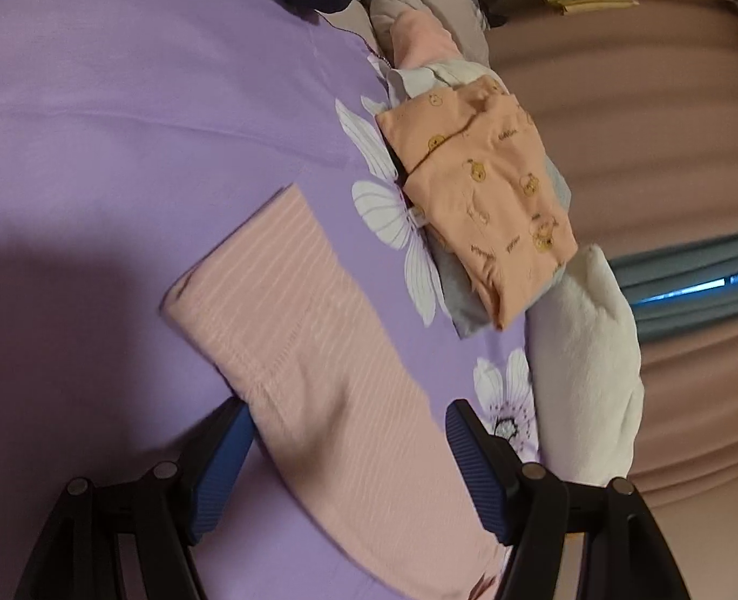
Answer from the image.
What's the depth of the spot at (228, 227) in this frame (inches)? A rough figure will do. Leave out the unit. 5
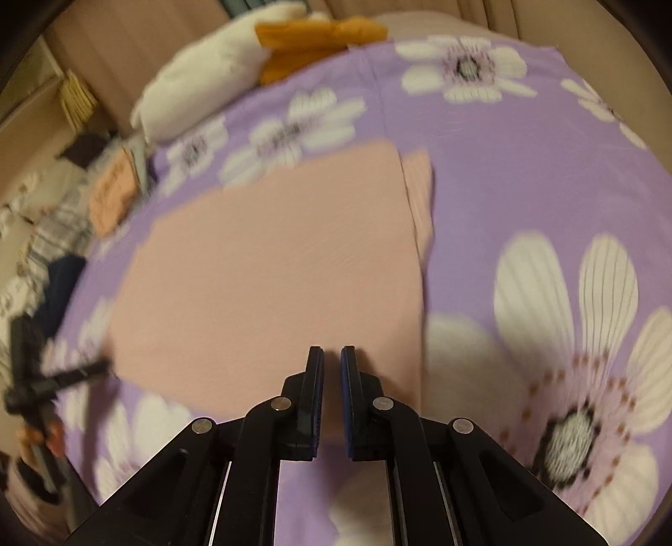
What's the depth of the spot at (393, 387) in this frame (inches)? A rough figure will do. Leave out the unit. 5
